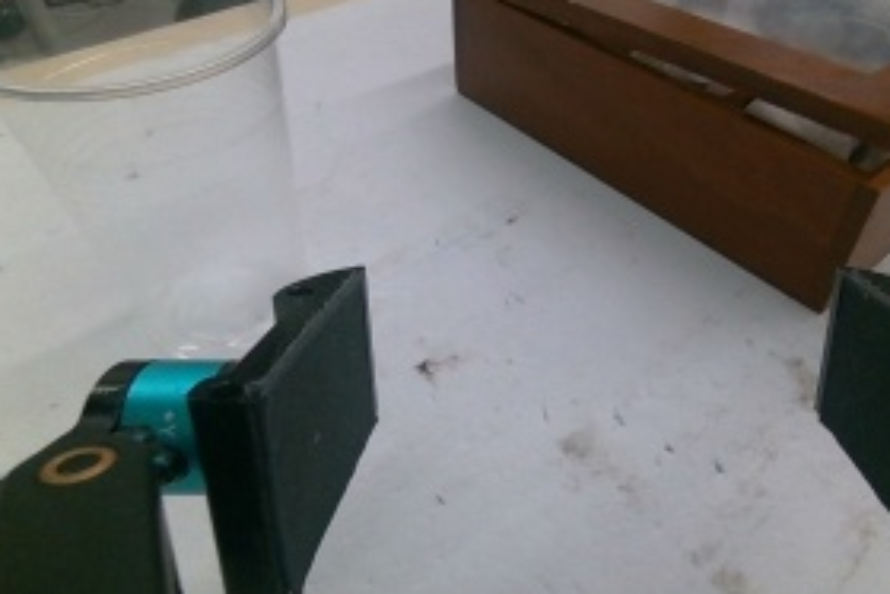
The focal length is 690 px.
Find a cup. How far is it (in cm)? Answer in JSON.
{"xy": [119, 58], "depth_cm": 17.6}
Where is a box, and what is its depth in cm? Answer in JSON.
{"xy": [783, 74], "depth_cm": 20.7}
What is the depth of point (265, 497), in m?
0.075
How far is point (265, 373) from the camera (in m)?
0.075
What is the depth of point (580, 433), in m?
0.194
